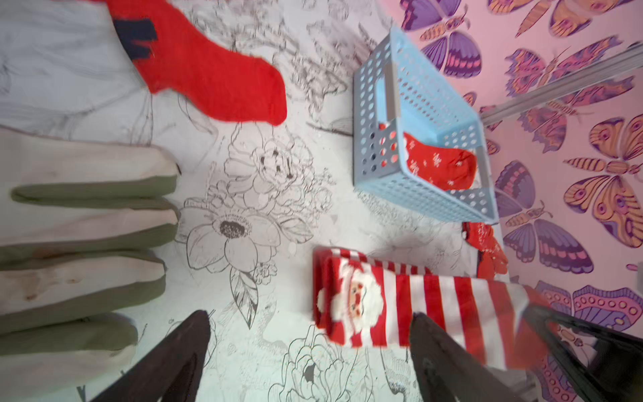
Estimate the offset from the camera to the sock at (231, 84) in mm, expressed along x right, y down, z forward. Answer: [-81, -107, 230]
